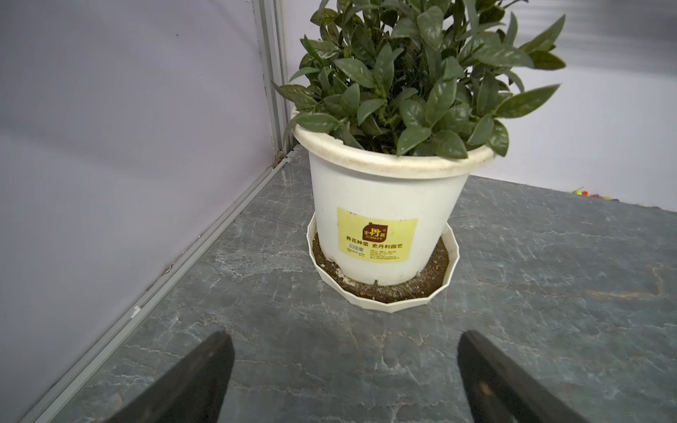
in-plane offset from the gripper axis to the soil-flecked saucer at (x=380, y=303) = right by 0.036 m, then down by 0.082 m
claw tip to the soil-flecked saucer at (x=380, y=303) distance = 0.130 m
